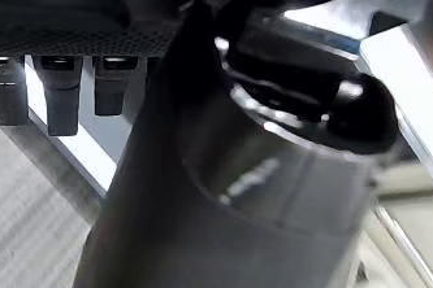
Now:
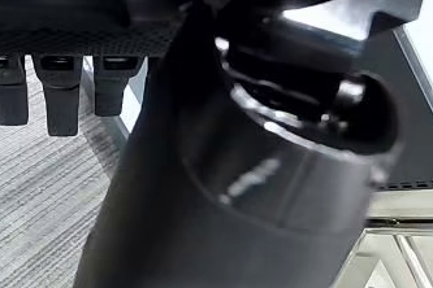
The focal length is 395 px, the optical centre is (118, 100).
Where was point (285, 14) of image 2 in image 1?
moved
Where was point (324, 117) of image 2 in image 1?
on the gripper
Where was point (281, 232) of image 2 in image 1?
on the gripper
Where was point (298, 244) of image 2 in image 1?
on the gripper
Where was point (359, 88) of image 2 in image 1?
on the gripper
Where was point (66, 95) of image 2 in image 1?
on the gripper
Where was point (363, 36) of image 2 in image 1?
on the gripper
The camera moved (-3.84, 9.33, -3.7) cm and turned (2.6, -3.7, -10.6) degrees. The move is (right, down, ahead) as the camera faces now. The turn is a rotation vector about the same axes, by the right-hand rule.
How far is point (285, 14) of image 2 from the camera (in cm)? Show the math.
Same point in image 1: it moved, so can't triangulate
Depth ~ 6.8 cm
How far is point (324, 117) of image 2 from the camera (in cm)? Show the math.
Same point in image 1: it moves with the camera, so can't triangulate
Depth ~ 7.0 cm
